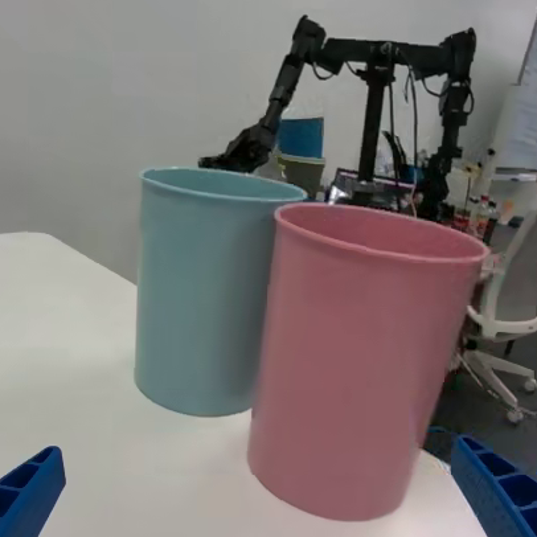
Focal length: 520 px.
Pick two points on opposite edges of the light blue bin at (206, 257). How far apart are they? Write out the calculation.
Physical size ≈ 26.4 cm
Opposite edges: (202, 414), (224, 173)
Apparent size = √((224 − 202)² + (414 − 173)²) = 242 px
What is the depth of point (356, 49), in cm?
92.9
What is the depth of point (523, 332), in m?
2.258
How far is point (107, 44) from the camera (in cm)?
153.8
